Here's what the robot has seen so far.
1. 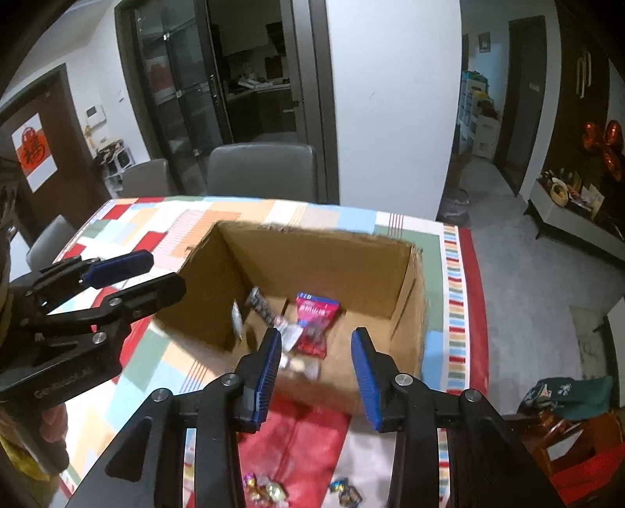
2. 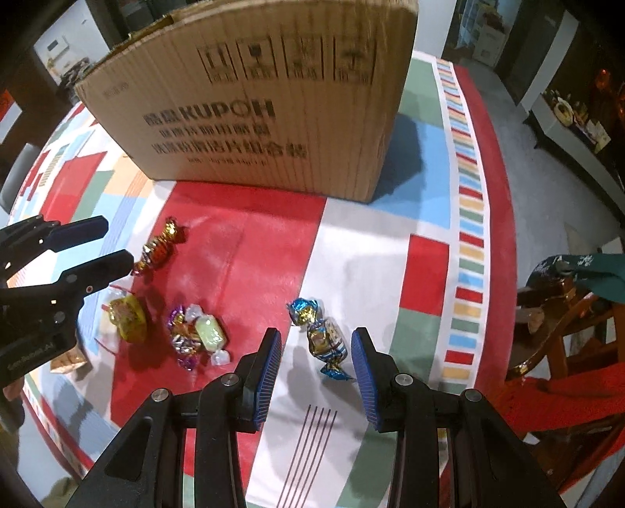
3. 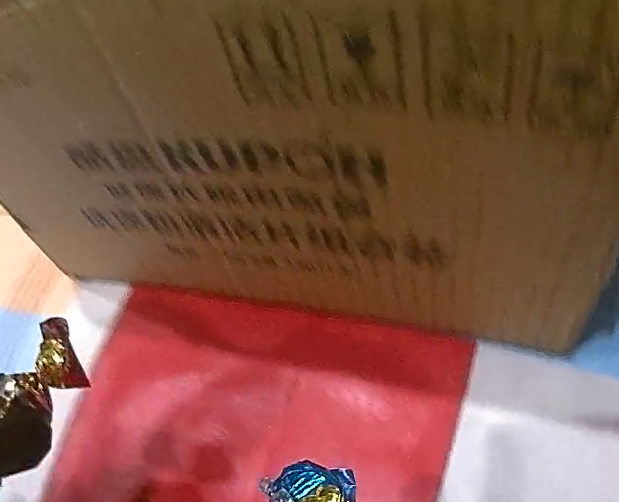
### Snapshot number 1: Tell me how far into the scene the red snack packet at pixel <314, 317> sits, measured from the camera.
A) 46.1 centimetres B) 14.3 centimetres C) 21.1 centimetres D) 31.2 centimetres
D

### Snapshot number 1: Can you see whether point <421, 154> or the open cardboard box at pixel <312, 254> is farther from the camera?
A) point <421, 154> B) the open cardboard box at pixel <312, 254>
A

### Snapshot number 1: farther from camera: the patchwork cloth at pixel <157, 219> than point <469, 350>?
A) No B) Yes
B

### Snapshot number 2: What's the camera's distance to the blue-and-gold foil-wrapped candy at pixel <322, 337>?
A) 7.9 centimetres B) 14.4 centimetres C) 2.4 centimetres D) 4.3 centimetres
B

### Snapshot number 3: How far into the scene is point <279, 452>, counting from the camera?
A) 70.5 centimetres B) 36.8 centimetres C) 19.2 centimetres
C

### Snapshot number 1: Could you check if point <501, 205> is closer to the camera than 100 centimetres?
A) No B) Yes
A

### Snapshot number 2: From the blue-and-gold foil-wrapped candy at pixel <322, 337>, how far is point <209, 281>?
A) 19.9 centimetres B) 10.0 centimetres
B

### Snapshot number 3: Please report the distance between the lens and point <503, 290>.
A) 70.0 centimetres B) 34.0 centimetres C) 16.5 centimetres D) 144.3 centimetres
C

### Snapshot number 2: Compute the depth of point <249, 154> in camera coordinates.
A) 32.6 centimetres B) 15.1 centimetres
B

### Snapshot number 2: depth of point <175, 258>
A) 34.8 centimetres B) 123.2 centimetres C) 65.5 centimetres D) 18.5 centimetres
D

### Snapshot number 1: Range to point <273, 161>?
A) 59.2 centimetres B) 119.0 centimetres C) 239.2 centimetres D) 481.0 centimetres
A

